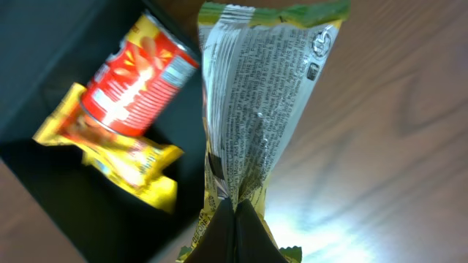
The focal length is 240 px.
Operator: How far does the camera sit from the yellow snack packet seen at (129, 158)?
A: 22.3 cm
B: 44.3 cm
Robot: A
Operator: How far does the camera sit from the can?
A: 4.6 cm
B: 9.6 cm
C: 2.2 cm
D: 19.9 cm
Robot: D
Operator: Okay, and how long is the can?
A: 9.7 cm
B: 17.2 cm
C: 5.4 cm
Robot: A
Operator: Hey, how wide's the can?
A: 3.8 cm
B: 2.3 cm
C: 1.4 cm
D: 6.3 cm
Robot: D
